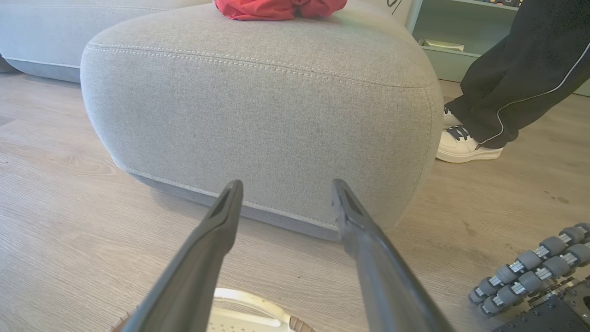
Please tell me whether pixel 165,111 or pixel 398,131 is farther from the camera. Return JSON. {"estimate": "pixel 165,111"}
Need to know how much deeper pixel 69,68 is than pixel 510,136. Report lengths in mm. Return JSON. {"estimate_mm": 218}
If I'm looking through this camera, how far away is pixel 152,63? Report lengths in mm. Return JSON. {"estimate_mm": 293}
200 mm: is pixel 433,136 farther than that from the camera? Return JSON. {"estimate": true}
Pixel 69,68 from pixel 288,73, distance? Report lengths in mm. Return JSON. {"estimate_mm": 1137}
